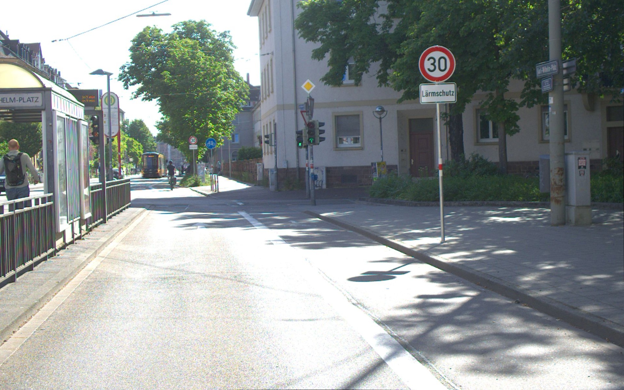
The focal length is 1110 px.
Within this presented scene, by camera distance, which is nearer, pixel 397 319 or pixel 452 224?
pixel 397 319

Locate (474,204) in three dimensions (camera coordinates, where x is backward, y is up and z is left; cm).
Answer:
(-2856, -34, -423)

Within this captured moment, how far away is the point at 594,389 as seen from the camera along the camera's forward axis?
288 inches

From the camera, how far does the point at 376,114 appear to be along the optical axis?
52.4 m

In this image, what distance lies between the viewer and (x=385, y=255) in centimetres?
1756

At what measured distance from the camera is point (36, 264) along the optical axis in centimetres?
1428

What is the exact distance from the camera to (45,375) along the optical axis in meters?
7.84

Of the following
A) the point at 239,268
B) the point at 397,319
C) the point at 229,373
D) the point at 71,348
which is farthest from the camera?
the point at 239,268

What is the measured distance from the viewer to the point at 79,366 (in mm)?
8324

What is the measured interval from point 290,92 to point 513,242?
3669cm

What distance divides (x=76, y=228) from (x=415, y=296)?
8104mm

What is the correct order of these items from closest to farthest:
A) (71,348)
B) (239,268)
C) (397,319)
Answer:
(71,348)
(397,319)
(239,268)

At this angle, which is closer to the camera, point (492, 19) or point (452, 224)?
point (452, 224)

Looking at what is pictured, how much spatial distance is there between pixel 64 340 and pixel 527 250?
860cm

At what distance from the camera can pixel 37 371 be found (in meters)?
8.05

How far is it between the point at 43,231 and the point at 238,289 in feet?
11.2

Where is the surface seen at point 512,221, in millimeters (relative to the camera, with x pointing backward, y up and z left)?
(-21781, -591, -3961)

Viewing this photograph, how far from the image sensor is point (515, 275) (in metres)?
13.2

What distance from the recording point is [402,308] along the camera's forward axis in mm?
11257

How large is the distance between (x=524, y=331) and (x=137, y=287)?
5398 mm

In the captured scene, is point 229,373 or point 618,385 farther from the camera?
point 229,373

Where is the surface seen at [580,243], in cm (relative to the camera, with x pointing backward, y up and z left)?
(-1674, -78, -407)

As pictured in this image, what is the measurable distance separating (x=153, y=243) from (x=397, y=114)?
107 ft
